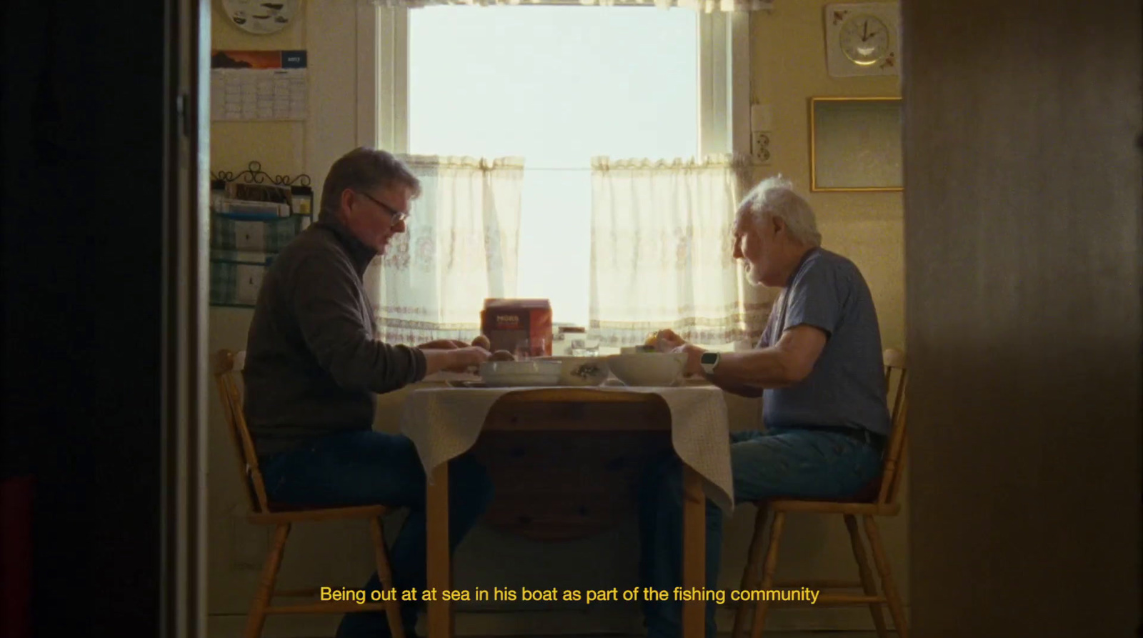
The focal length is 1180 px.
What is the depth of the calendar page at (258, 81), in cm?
326.0
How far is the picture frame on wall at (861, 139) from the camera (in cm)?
333.0
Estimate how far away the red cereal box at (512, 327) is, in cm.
307.4
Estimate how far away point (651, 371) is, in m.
2.506
